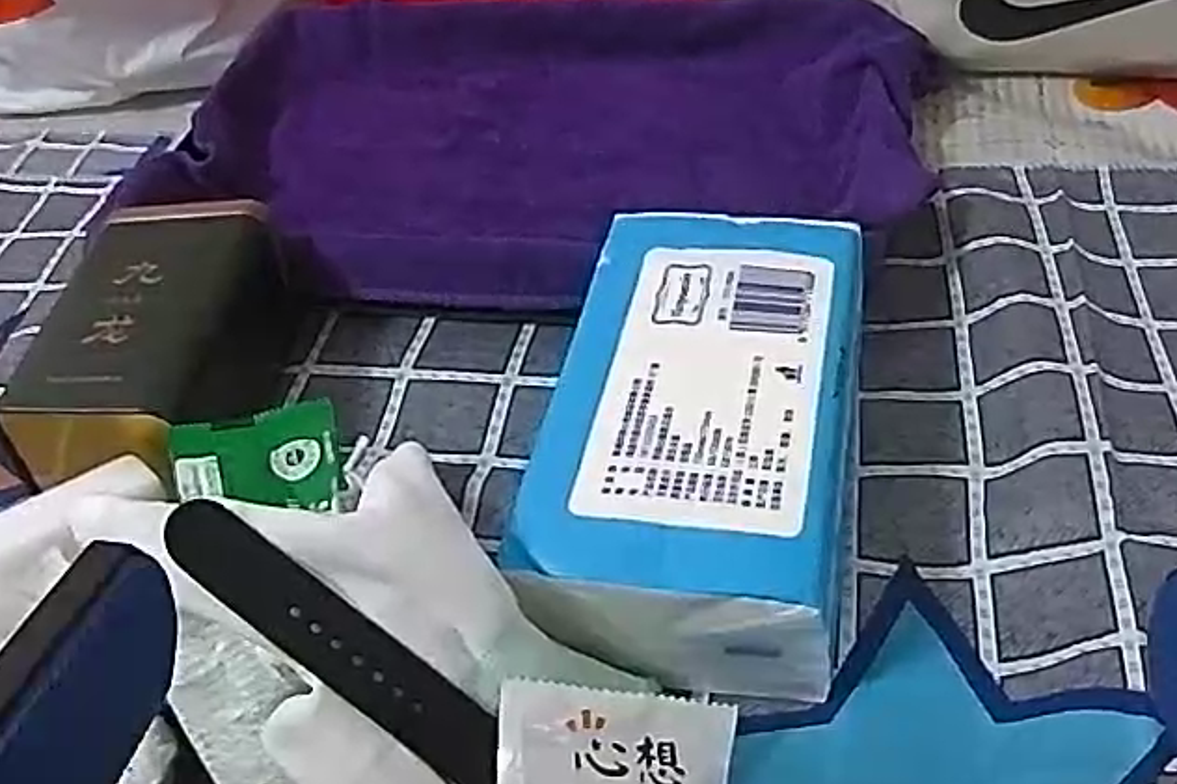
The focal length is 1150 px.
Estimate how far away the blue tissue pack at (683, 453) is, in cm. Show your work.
True size ≈ 9.2 cm
Edges: (534, 445), (853, 464)
Size in pixels = √((853 - 534)² + (464 - 445)²) = 320 px
Depth = focal length · true size / size in pixels = 1150 · 9.2 / 320 = 33.1 cm
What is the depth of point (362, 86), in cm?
61.1
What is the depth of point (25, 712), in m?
0.075
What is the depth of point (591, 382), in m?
0.347
